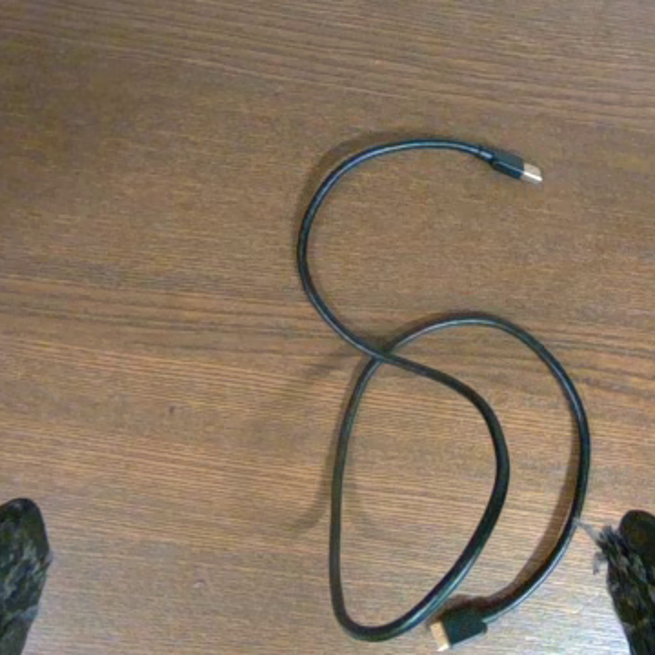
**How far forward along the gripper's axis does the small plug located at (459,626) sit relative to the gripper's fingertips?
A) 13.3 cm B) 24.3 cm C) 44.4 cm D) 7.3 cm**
A) 13.3 cm

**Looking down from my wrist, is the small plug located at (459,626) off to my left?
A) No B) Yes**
A) No

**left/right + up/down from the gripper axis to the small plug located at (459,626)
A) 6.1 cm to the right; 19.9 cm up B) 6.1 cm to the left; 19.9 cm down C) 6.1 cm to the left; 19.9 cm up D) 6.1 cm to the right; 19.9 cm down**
D) 6.1 cm to the right; 19.9 cm down

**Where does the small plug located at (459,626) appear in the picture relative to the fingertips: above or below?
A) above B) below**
B) below

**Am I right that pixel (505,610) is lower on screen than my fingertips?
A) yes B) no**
A) yes

